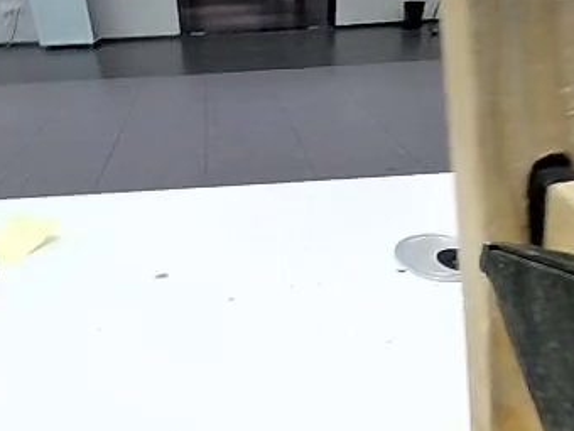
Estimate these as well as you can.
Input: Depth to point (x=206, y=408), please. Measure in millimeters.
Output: About 236 millimeters from the camera.
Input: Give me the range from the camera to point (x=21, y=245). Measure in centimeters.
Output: Close to 36.8 centimeters.
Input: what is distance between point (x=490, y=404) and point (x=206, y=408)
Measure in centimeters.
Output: It's about 13.5 centimeters.
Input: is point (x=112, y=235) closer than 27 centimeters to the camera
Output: Nope.
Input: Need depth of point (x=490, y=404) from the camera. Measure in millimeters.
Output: About 151 millimeters from the camera.
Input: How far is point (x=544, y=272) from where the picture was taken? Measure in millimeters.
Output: That's 80 millimeters.
